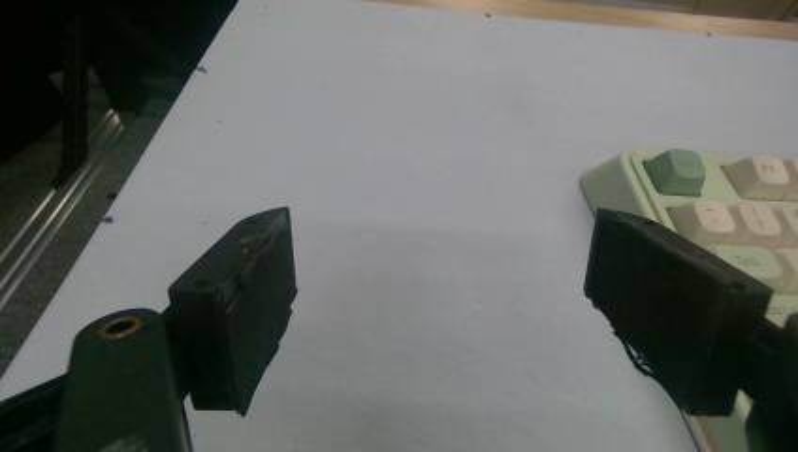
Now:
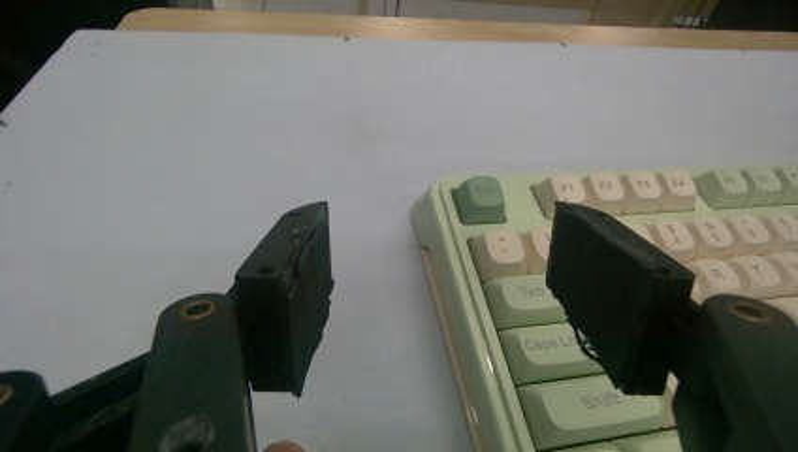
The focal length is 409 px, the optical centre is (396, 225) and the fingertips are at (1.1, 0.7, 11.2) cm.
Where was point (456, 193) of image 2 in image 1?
[649, 164]
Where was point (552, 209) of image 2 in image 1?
[749, 189]
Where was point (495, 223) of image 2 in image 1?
[691, 196]
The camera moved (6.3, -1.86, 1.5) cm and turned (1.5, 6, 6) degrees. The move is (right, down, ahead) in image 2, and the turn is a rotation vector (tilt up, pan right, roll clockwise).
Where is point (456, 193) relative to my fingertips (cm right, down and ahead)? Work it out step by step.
In image 1: (649, 164)
Lens distortion: small
With the camera's turn undone = (649, 164) rotated by (-1.5, -6, -6) degrees = (586, 156)
Shift in x = 586 - 456 = 130 px
Pixels from centre = 586 - 396 = 190 px
Depth = (focal length * move right - pixels from centre * move ahead) / shift = (409 * 6.3 - 190 * 1.5) / 130 = (2576.7 - 285) / 130 = 2291.7 / 130 = 17.6 cm
Right of the camera = (x - centre x) * depth / focal length = (456 - 396) * 17.6 / 409 = 2.6 cm
Down from the camera = (y - centre y) * depth / focal length = (193 - 225) * 17.6 / 409 = -1.4 cm
Offset = (right, down, depth) - fingertips = (2.6, -1.4, 17.6) - (1.1, 0.7, 11.2) = (1.5, -2.1, 6.4) cm
If I closed now, would that point be between the fingertips? no
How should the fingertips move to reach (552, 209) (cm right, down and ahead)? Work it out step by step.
In image 1: (749, 189)
Lens distortion: small
With the camera's turn undone = (749, 189) rotated by (-1.5, -6, -6) degrees = (675, 171)
Shift in x = 675 - 552 = 123 px
Pixels from centre = 675 - 396 = 279 px
Depth = (focal length * move right - pixels from centre * move ahead) / shift = (409 * 6.3 - 279 * 1.5) / 123 = (2576.7 - 418.5) / 123 = 2158.2 / 123 = 17.5 cm
Right of the camera = (x - centre x) * depth / focal length = (552 - 396) * 17.5 / 409 = 6.7 cm
Down from the camera = (y - centre y) * depth / focal length = (209 - 225) * 17.5 / 409 = -0.7 cm
Offset = (right, down, depth) - fingertips = (6.7, -0.7, 17.5) - (1.1, 0.7, 11.2) = (5.6, -1.4, 6.3) cm
If I closed now, would that point be between the fingertips? no
